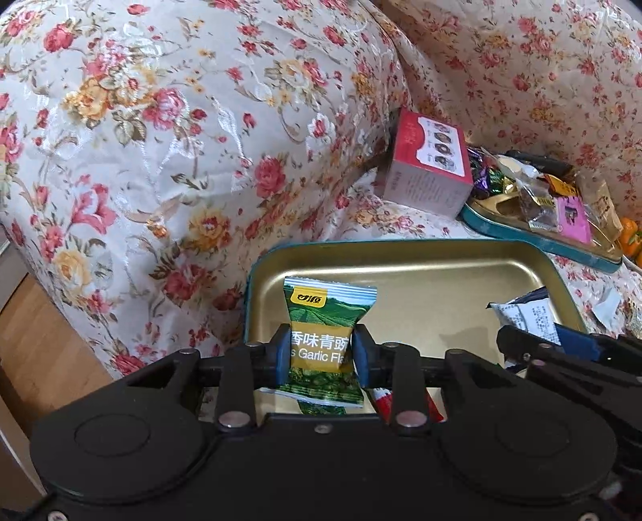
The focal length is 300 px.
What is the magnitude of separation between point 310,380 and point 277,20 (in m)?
0.264

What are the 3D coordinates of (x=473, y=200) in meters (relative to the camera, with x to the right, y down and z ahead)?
(0.181, -0.073, 0.327)

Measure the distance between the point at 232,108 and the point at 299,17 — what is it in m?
0.142

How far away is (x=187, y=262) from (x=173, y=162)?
0.053m

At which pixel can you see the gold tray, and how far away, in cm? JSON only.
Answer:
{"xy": [441, 289], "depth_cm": 27.6}

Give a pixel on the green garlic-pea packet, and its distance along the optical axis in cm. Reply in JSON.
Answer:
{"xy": [323, 341], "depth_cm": 14.2}

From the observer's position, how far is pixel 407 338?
24.1 centimetres

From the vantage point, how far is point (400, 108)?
0.386 meters

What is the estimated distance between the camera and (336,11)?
0.237 metres

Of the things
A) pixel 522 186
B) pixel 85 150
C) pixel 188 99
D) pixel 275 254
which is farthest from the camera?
pixel 522 186

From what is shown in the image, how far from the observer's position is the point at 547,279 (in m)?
0.267

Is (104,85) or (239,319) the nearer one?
(104,85)

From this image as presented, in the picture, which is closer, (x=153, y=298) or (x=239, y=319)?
(x=153, y=298)

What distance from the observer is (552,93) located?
0.291 metres

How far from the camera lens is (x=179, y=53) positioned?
132 millimetres

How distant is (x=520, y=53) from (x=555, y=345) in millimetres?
388

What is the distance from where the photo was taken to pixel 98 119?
0.107 m

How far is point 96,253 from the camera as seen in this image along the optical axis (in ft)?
0.367

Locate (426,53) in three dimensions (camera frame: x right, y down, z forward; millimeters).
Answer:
(148, -300, 338)
